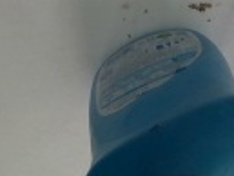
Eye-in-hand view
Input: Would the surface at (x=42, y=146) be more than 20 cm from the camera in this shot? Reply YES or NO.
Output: YES
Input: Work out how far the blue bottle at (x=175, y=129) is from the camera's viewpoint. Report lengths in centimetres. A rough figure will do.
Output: 14 cm
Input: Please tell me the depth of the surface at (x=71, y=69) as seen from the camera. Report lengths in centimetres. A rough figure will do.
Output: 30 cm
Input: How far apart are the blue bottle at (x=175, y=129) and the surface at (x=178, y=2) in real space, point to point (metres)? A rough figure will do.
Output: 0.16 m
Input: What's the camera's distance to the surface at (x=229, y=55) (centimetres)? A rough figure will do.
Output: 30 cm
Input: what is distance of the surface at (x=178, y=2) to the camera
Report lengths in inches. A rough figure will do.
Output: 11 in
